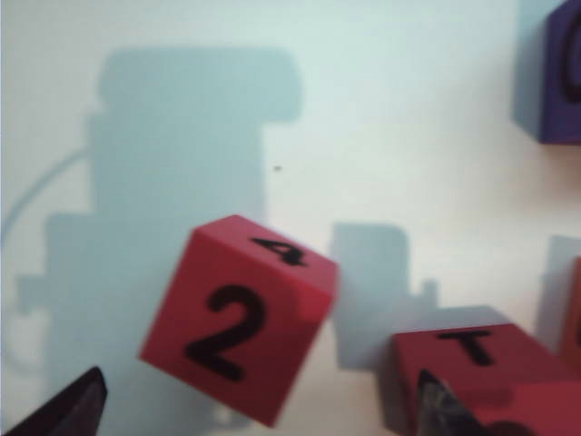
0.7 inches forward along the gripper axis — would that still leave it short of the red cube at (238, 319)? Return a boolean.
true
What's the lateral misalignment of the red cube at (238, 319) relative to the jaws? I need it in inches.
0.4 inches left
